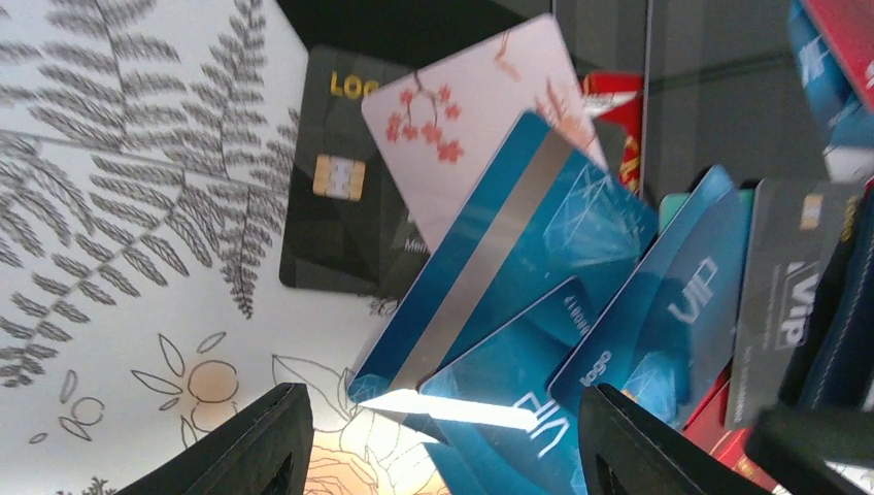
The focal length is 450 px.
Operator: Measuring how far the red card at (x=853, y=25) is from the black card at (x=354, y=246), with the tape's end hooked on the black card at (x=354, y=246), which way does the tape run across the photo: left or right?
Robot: right
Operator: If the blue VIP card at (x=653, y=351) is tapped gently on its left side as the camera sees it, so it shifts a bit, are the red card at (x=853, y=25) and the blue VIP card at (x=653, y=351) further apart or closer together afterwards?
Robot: closer together
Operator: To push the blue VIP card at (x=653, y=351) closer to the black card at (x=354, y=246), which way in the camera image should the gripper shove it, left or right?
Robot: left
